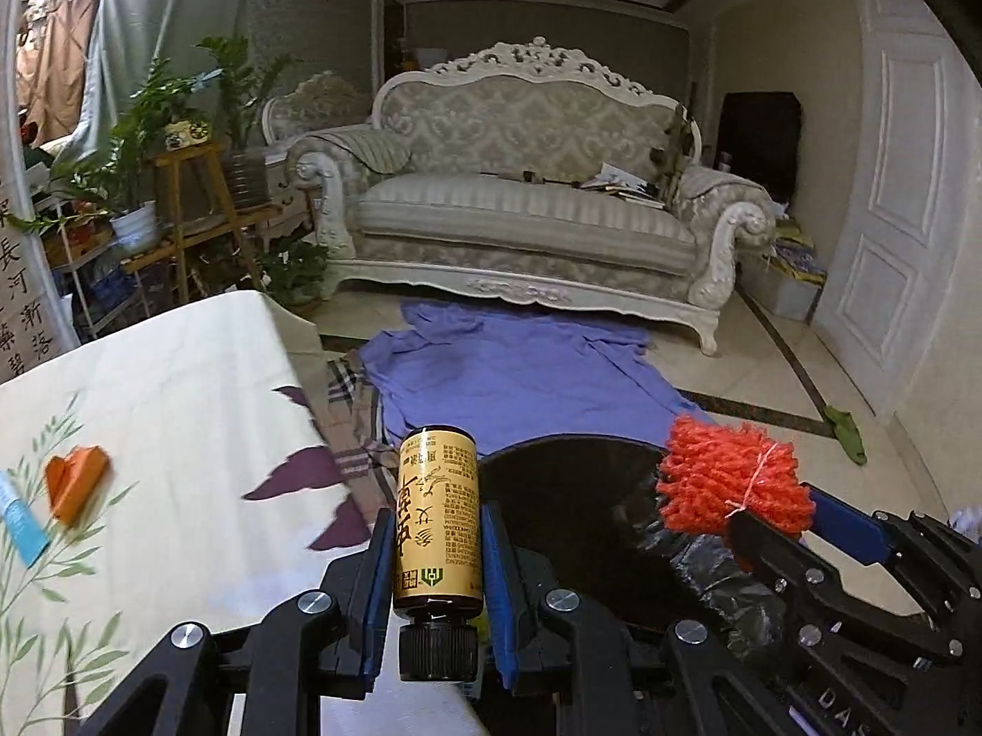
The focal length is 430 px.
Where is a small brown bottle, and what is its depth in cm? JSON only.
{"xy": [436, 592], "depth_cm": 9.4}
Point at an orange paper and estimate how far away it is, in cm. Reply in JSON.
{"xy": [74, 476], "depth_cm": 16.8}
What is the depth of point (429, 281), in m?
1.59
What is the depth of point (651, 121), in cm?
148.1
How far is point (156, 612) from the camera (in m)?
0.14
